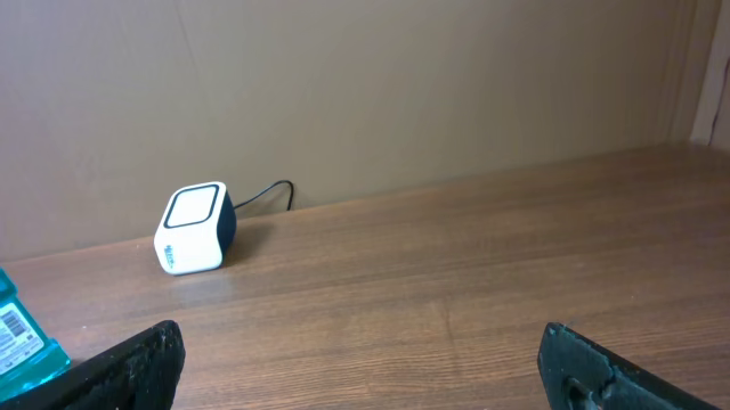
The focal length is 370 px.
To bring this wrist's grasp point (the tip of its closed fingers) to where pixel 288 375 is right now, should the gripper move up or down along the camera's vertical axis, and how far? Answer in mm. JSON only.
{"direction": "down", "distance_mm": 117}

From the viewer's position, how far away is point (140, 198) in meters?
0.640

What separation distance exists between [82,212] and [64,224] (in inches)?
1.85

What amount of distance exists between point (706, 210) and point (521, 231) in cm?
21.0

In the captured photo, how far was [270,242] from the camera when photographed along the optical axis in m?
0.555

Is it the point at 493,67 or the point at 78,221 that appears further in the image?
the point at 78,221

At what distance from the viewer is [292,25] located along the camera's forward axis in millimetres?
527

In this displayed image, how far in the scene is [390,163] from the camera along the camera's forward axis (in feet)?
2.045

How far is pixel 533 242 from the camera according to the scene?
0.437m

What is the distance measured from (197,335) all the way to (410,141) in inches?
16.20

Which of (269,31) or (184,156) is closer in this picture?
(269,31)

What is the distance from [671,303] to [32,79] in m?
0.844

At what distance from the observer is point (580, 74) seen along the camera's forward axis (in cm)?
56.7

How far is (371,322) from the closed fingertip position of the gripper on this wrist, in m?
0.283

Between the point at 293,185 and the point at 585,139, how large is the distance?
49.6 centimetres

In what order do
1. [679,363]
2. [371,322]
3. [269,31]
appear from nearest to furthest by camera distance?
[679,363] < [371,322] < [269,31]

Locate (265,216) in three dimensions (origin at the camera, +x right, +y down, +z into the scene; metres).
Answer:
(-0.166, 0.022, 0.641)

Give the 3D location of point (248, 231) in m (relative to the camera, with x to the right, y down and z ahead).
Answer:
(-0.184, 0.045, 0.602)

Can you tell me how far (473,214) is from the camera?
0.520 metres

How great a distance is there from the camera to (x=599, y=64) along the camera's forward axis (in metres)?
0.561

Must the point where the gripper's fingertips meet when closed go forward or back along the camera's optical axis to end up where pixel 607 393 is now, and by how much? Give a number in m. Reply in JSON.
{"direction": "back", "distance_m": 0.025}

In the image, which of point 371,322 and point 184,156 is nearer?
point 371,322

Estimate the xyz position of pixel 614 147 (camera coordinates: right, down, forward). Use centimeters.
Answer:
(42.7, -9.6, 61.9)

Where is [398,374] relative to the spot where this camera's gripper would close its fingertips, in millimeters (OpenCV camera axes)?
(31, 106, 210)

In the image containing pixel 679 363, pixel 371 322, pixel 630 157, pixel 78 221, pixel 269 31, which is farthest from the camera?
pixel 78 221

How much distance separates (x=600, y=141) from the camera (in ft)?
2.018

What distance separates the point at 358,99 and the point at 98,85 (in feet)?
1.298
